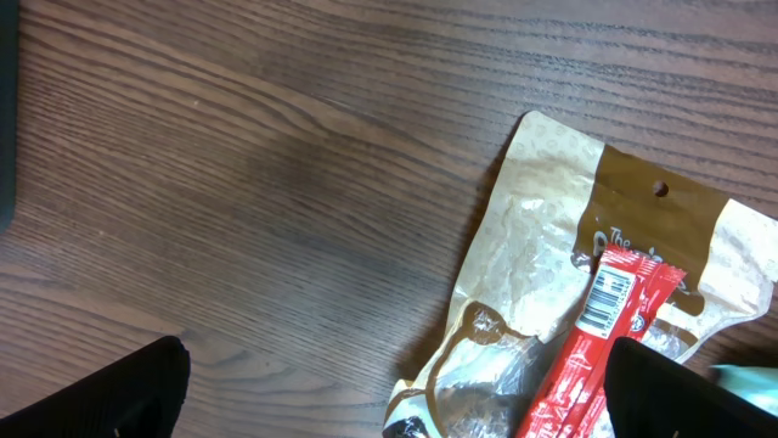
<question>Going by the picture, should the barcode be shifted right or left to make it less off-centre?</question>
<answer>left</answer>
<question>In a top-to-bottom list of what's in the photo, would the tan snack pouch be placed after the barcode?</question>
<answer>no</answer>
